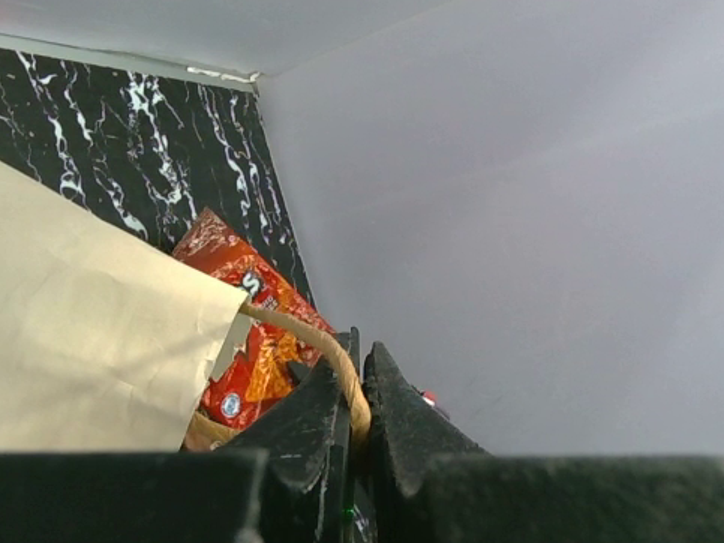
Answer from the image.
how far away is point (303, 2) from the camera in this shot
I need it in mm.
709
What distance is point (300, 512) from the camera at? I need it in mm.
44
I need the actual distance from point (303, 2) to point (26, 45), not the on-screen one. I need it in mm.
314
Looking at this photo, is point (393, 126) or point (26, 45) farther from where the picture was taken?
point (393, 126)
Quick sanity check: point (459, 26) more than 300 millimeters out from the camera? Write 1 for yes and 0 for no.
1
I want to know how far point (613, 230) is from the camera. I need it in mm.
775
